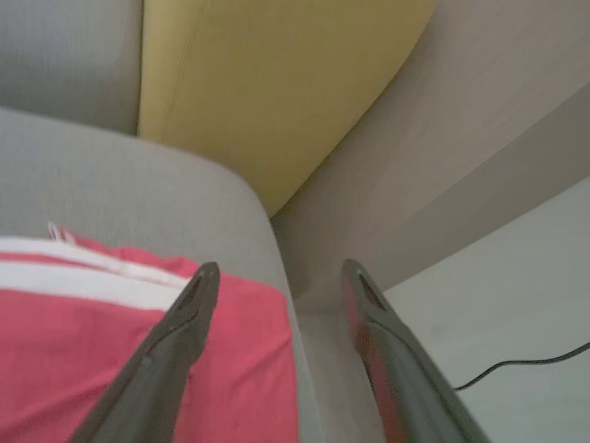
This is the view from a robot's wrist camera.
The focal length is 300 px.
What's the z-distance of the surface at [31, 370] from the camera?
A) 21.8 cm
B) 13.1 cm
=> B
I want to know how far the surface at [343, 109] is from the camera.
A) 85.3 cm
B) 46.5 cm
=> B
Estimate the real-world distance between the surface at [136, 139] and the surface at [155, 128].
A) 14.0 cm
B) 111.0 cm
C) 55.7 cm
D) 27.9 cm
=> A
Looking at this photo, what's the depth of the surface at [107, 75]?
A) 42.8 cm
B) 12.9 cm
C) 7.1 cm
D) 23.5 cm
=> A
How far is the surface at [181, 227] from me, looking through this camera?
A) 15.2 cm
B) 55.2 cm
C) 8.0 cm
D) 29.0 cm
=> D
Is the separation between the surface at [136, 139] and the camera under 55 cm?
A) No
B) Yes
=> B
